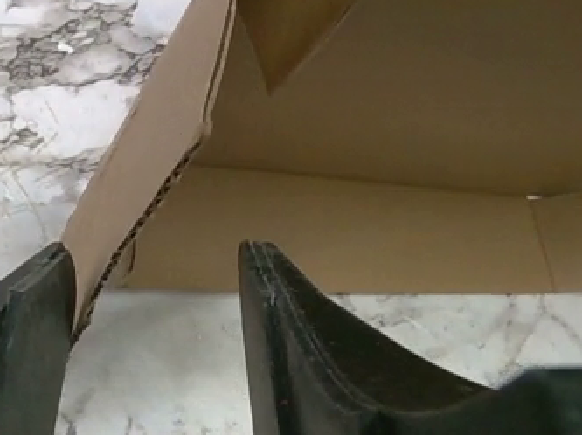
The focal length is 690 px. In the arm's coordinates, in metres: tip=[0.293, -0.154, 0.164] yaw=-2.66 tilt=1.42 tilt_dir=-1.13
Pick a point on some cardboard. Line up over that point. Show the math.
Cardboard: at (450, 67)
Spot straight below the gripper: (58, 405)
Offset right in the picture ≈ 0.123 m
Offset up in the picture ≈ 0.107 m
Picture right, in the arm's axes = (cos(yaw), sin(yaw)) = (cos(-2.66), sin(-2.66)) = (-0.886, -0.463)
Picture up, in the arm's axes = (-sin(yaw), cos(yaw)) = (0.463, -0.886)
Move = offset right × picture right + offset up × picture up = 0.123 × (-0.886, -0.463) + 0.107 × (0.463, -0.886) = (-0.059, -0.152) m
Goal = tip + move = (0.293, -0.154) + (-0.059, -0.152) = (0.234, -0.306) m
Distance to move = √((-0.059)² + (-0.152)²) = 0.163 m
Lined up to begin with (within 0.02 m)? 0.163 ≥ 0.02, so no
